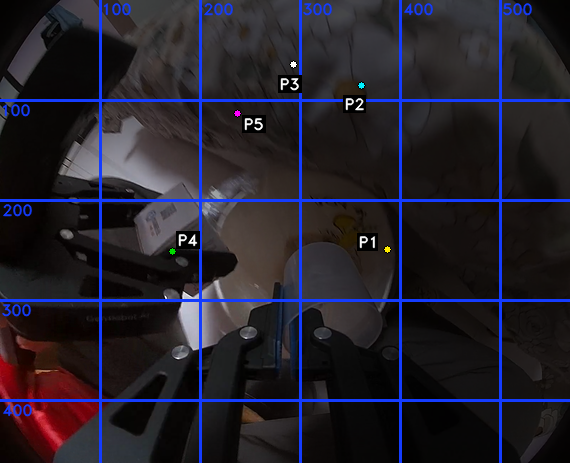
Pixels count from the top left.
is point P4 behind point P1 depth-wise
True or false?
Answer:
False
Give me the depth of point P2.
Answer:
Roughly 3.2 in.
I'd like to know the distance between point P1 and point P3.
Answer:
They're about 8.8 in apart.
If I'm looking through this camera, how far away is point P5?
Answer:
6.7 in.
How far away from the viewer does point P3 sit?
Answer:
The depth is 3.8 in.
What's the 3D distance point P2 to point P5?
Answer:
Straight line: 4.9 in.
